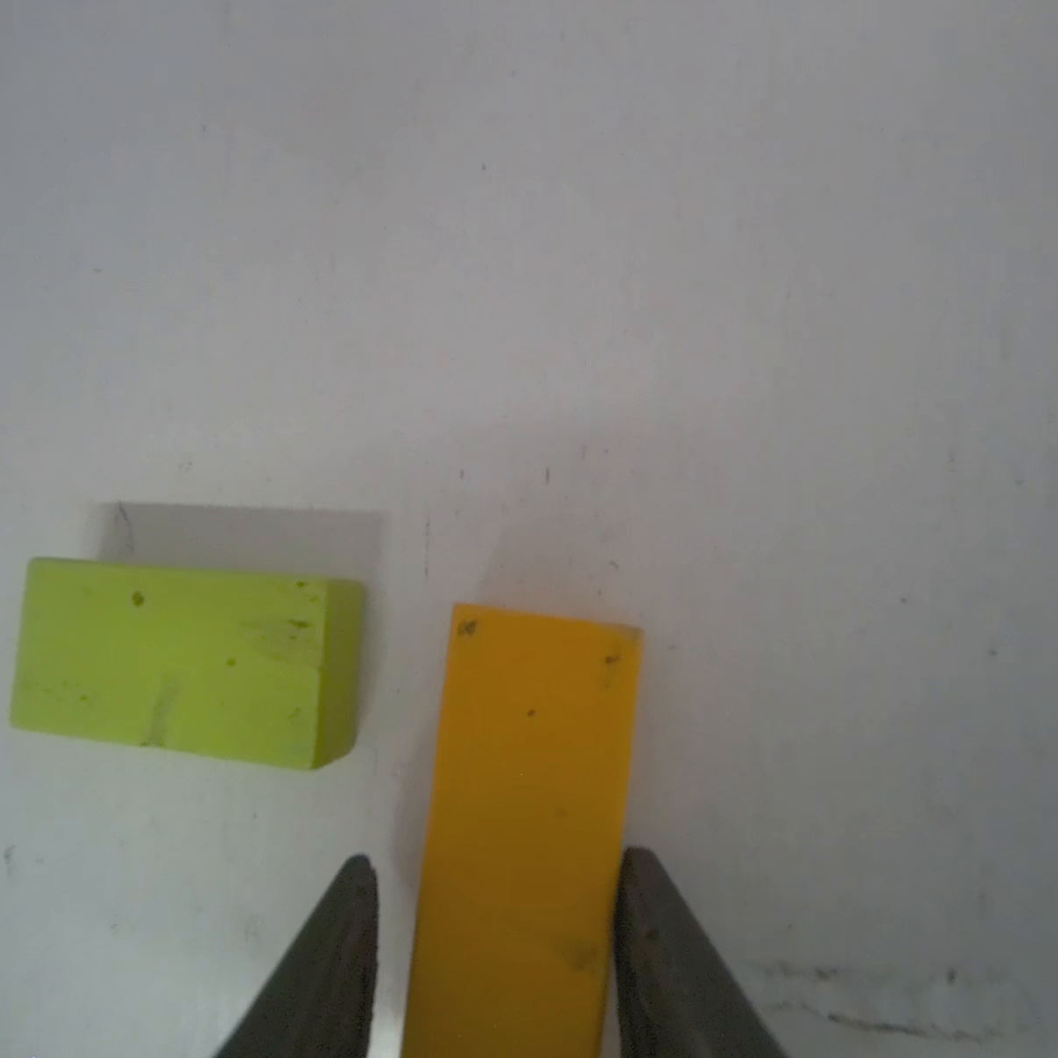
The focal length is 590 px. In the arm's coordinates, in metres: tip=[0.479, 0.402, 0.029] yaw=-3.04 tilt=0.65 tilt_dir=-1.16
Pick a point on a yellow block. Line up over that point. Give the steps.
Yellow block: at (541, 677)
Where the gripper would land: (485, 891)
Offset right in the image ≈ 0.010 m
Offset up in the image ≈ 0.032 m
Image right, in the arm's axes = (cos(yaw), sin(yaw)) = (cos(-3.04), sin(-3.04)) = (-0.995, -0.101)
Image up, in the arm's axes = (-sin(yaw), cos(yaw)) = (0.101, -0.995)
Move = offset right · image right + offset up · image up = 0.010 · (-0.995, -0.101) + 0.032 · (0.101, -0.995) = (-0.007, -0.033) m
New position = tip + move = (0.479, 0.402) + (-0.007, -0.033) = (0.472, 0.369) m
Distance to move = √((-0.007)² + (-0.033)²) = 0.034 m
Already lined up (within 0.02 m)? 0.034 ≥ 0.02, so no
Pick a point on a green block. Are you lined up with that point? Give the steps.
Green block: at (206, 663)
Where the gripper would land: (485, 891)
Offset right in the image ≈ -0.044 m
Offset up in the image ≈ 0.034 m
Image right, in the arm's axes = (cos(yaw), sin(yaw)) = (cos(-3.04), sin(-3.04)) = (-0.995, -0.101)
Image up, in the arm's axes = (-sin(yaw), cos(yaw)) = (0.101, -0.995)
Move = offset right · image right + offset up · image up = -0.044 · (-0.995, -0.101) + 0.034 · (0.101, -0.995) = (0.047, -0.029) m
New position = tip + move = (0.479, 0.402) + (0.047, -0.029) = (0.526, 0.373) m
Distance to move = √(0.047² + (-0.029)²) = 0.055 m
Lined up (within 0.02 m)? 0.055 ≥ 0.02, so no
